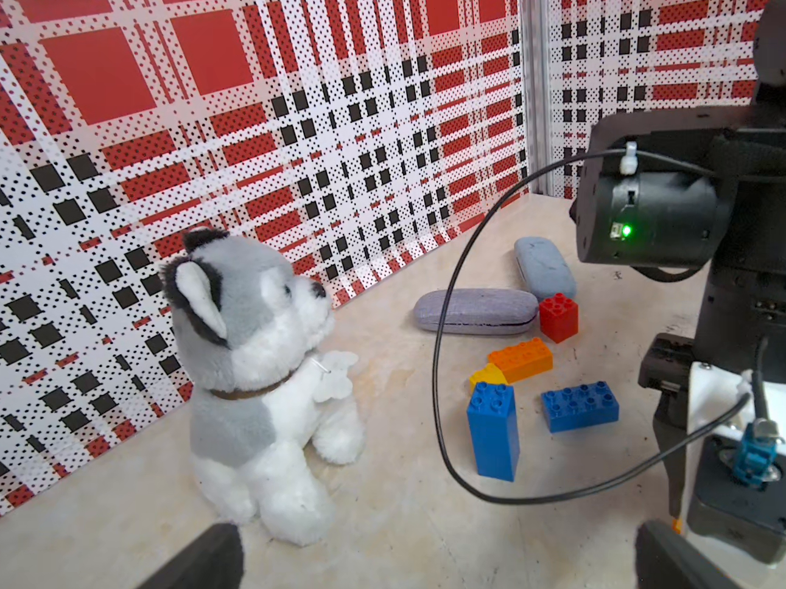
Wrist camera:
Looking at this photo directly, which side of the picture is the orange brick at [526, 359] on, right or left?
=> right
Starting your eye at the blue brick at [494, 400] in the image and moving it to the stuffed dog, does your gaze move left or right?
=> left
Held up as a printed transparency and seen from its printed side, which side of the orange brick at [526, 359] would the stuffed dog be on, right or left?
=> left
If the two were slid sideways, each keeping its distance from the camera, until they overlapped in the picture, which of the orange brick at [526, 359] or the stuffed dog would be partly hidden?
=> the orange brick
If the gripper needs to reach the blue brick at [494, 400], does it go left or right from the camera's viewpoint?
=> right
